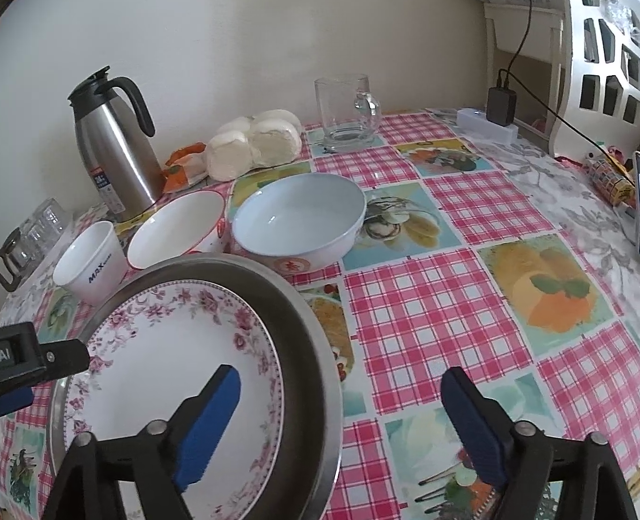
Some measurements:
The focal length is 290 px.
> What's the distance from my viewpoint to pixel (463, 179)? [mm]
326 mm.
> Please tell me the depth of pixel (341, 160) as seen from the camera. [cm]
40.1 cm.
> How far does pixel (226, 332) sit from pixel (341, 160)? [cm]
30.6 cm.
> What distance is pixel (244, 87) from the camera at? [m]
0.512 m.
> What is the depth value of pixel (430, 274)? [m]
0.232 m.
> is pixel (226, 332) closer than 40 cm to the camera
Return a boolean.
True
